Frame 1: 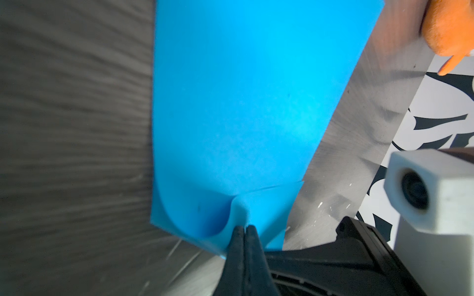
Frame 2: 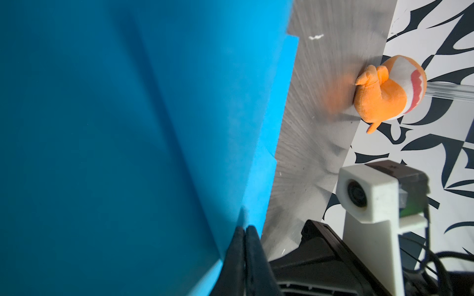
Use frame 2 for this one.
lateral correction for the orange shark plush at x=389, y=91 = 26.9 centimetres to the right
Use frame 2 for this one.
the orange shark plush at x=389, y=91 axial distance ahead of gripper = 23.9 centimetres
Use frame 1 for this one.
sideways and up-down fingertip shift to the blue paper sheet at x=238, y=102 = 0.1 centimetres to the left, 7.2 centimetres up
